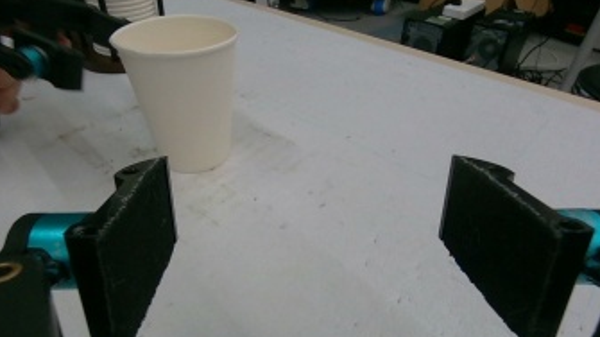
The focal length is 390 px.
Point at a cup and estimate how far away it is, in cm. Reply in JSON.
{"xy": [178, 88], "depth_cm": 23.2}
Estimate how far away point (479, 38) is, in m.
1.528
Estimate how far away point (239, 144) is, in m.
0.310
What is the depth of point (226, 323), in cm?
19.1
